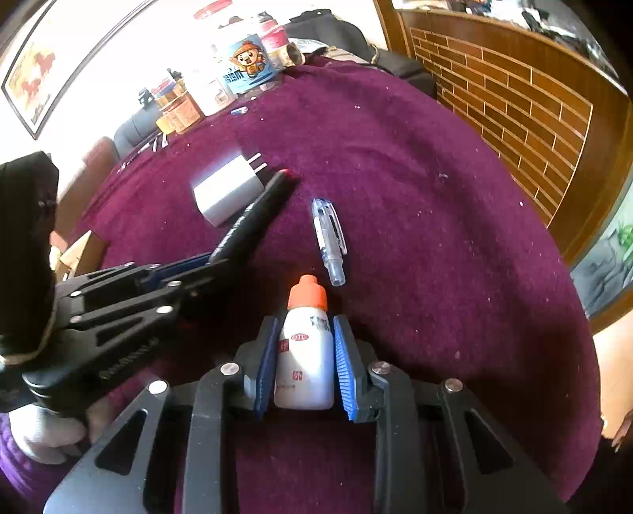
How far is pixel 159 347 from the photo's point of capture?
84 millimetres

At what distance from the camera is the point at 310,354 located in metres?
0.101

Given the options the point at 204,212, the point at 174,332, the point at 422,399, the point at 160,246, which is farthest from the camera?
the point at 160,246

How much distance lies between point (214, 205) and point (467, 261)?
7.61 inches

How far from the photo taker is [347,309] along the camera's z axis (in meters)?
0.132

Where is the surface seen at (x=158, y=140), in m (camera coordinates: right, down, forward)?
(-0.408, -0.337, 0.537)

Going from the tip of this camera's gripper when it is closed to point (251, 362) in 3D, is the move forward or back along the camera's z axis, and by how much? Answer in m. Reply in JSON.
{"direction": "back", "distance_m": 0.046}

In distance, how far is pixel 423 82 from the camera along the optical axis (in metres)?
0.774

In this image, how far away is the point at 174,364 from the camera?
0.150 metres

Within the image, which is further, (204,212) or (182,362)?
(204,212)

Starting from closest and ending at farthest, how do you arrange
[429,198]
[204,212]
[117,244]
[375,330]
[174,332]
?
[174,332] < [375,330] < [429,198] < [204,212] < [117,244]

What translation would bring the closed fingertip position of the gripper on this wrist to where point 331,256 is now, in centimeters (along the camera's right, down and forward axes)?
(1.5, -3.8, 1.4)

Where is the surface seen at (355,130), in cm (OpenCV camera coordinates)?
(5.2, -13.1, 21.9)

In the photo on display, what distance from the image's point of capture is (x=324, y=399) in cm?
9.2

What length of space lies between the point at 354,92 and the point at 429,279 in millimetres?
257

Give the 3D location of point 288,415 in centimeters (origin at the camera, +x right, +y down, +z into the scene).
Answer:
(-0.8, 8.3, 11.1)

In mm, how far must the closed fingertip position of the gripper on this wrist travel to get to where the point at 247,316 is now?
44

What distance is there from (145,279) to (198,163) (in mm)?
236

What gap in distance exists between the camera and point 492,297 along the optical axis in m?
0.100

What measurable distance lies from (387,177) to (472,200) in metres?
0.068

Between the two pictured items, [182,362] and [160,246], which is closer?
[182,362]

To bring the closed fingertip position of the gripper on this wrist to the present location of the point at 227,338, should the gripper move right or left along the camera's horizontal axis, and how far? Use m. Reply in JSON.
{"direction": "left", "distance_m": 0.051}

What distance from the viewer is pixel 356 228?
0.517ft

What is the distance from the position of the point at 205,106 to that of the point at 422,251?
0.522 metres

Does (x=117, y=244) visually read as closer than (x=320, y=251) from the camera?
No

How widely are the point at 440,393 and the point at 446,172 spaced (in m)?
0.145

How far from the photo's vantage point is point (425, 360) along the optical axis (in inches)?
4.01
